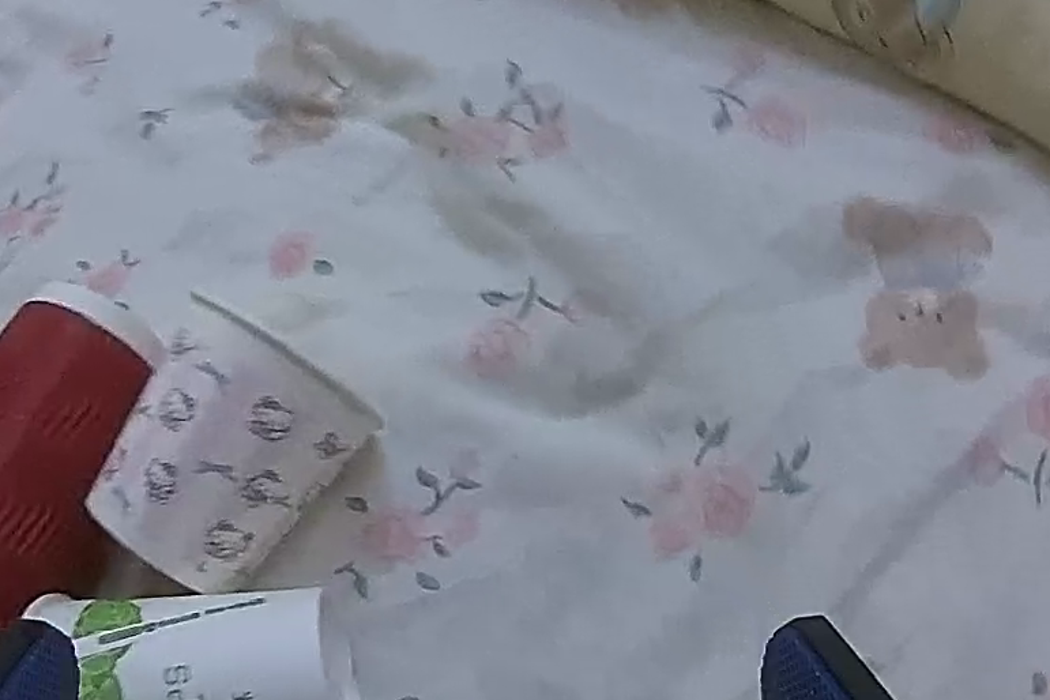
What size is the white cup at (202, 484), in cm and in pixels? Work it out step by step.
Physical size ≈ 7.0 cm
Edges: (150, 562), (293, 352)
Size in pixels = √((293 - 150)² + (562 - 352)²) = 254 px
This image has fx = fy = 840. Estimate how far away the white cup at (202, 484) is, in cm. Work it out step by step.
Distance = focal length · physical size / size in pixels = 840 · 7.0 / 254 = 23.1 cm
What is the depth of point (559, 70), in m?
0.296
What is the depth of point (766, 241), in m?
0.246
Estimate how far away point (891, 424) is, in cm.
21.1
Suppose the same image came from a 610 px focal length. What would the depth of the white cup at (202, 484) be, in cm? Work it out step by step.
Distance = focal length · physical size / size in pixels = 610 · 7.0 / 254 = 16.8 cm
